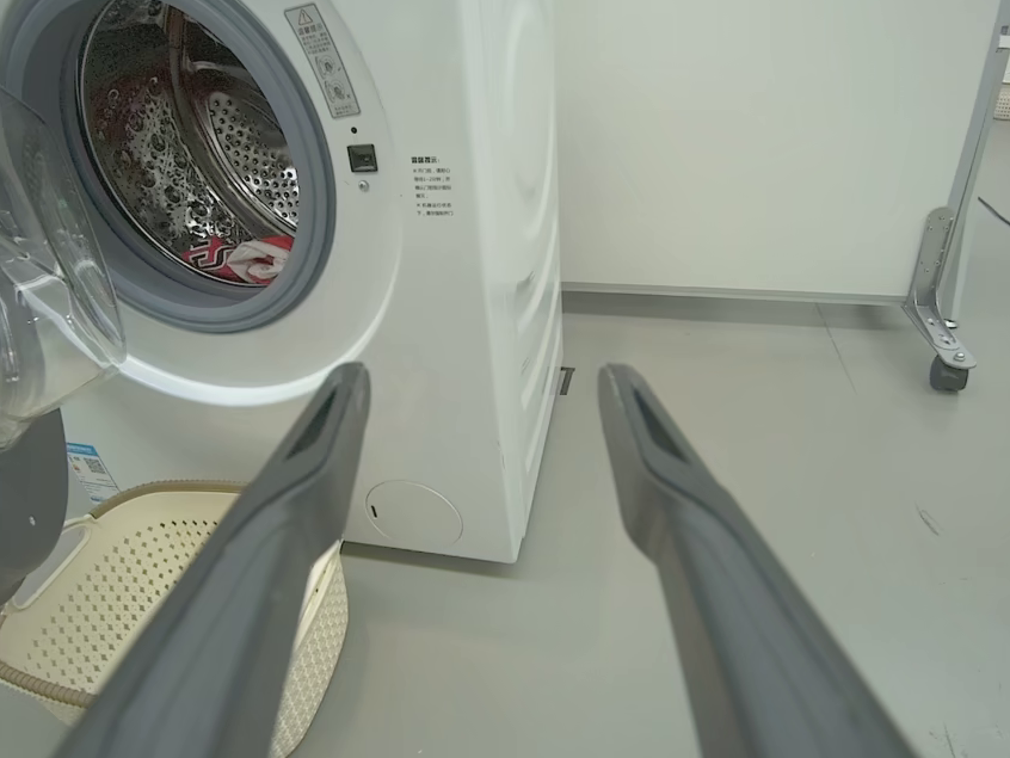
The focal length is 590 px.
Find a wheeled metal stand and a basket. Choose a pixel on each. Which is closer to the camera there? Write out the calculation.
Wheeled metal stand: at (952, 365), depth ≈ 80.7 cm
Basket: at (55, 640), depth ≈ 53.7 cm
Comparison: 53.7 < 80.7
Closer to the camera: basket
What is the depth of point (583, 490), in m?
0.75
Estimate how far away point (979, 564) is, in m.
0.59
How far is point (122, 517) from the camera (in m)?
0.61
